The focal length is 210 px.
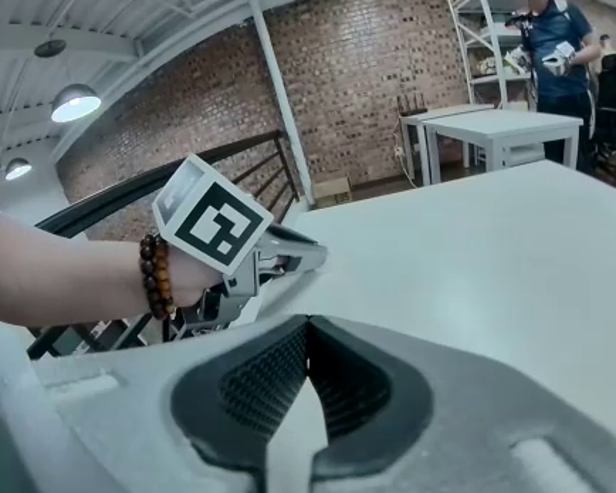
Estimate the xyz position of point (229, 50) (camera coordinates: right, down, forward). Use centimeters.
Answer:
(-93.1, -221.0, 177.6)

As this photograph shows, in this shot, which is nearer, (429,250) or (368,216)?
(429,250)

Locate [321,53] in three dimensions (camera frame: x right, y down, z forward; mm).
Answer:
(145, -2046, 1745)

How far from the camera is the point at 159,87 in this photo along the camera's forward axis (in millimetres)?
2036

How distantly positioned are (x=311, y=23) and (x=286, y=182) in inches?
71.65

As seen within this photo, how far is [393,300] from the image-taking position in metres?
0.214

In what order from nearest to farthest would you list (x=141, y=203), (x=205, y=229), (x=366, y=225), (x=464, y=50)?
(x=205, y=229), (x=366, y=225), (x=464, y=50), (x=141, y=203)

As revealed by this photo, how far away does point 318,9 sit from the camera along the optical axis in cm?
146.4

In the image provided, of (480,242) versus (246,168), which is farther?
(246,168)

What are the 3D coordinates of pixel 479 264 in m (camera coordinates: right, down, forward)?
(0.189, 0.027, 0.205)

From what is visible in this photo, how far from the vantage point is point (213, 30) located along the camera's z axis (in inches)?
63.00

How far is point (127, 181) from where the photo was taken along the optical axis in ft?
1.955

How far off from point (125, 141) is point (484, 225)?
162.13 inches

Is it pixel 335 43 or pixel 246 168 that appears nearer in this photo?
pixel 335 43

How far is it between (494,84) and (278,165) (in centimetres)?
283.8

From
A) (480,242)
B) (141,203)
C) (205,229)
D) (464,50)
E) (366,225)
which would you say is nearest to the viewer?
(205,229)

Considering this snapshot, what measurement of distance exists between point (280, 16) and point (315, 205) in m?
2.245

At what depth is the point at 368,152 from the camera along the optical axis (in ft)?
7.625

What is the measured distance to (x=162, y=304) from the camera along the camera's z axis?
6.67 inches

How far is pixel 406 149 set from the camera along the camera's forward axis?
2207 mm

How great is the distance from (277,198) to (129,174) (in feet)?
9.329

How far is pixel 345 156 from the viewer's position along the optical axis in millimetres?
2386

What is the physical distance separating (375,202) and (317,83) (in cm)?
228.1
